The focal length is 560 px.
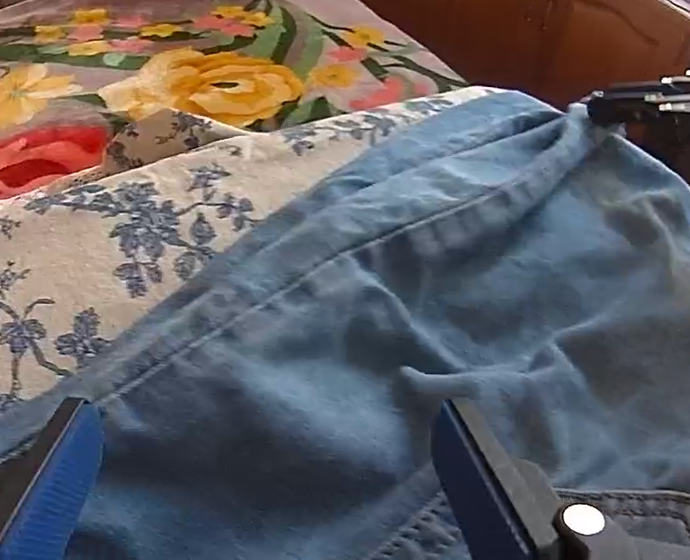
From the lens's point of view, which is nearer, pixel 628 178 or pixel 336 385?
pixel 336 385

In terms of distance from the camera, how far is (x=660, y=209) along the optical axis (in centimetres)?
26.0

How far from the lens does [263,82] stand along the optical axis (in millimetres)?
848

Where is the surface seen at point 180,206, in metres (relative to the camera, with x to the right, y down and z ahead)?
(-0.071, -0.032, 0.235)

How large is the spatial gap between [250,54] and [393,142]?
742mm

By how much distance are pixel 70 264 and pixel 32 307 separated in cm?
2.5

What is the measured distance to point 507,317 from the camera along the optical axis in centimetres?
19.3

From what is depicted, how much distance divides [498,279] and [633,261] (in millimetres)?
74

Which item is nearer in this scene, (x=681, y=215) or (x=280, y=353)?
(x=280, y=353)

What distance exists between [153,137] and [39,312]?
411 millimetres

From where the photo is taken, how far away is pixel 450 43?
1.48 meters

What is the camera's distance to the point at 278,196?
0.25 metres

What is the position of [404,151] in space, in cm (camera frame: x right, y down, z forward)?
(2.9, -6.0, 25.8)

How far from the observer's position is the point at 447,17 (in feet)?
4.74

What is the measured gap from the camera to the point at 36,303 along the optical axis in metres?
0.19

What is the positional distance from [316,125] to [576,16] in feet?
3.79

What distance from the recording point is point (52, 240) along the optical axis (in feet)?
0.68

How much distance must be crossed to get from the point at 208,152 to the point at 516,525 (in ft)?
0.75

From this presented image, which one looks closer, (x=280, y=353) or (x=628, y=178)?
(x=280, y=353)

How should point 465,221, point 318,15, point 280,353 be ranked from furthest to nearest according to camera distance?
point 318,15
point 465,221
point 280,353

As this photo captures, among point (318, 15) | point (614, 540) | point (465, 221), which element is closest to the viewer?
point (614, 540)

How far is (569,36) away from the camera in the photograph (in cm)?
117.8

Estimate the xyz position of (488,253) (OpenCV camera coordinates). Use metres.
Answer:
(0.056, -0.010, 0.211)
